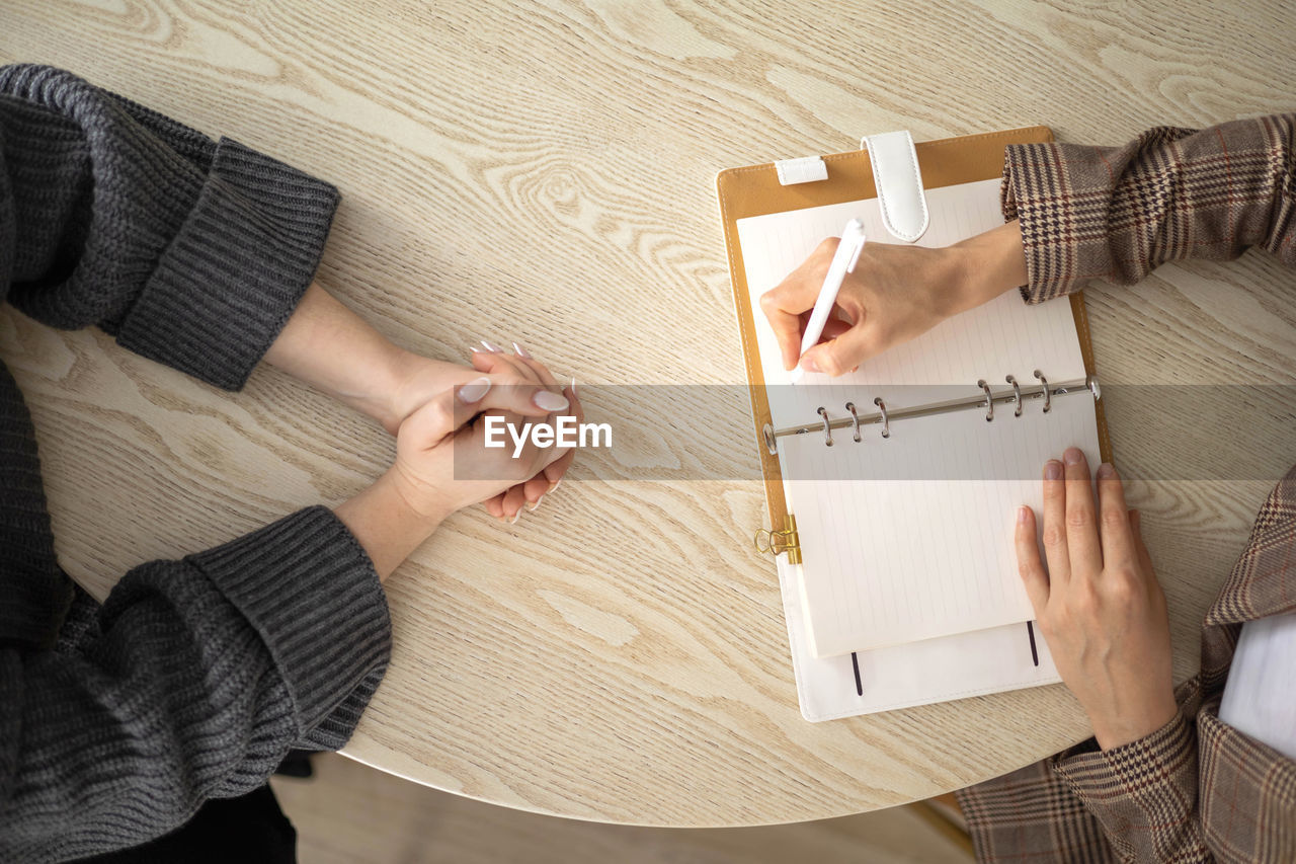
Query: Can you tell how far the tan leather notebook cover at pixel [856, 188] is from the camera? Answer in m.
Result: 0.732
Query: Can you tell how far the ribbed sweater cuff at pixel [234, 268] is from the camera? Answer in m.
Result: 0.677
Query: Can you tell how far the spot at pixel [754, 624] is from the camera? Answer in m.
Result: 0.702
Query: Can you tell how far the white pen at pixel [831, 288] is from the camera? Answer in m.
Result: 0.625
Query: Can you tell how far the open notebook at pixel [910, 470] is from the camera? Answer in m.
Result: 0.706
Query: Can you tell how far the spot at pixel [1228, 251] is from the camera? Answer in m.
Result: 0.727
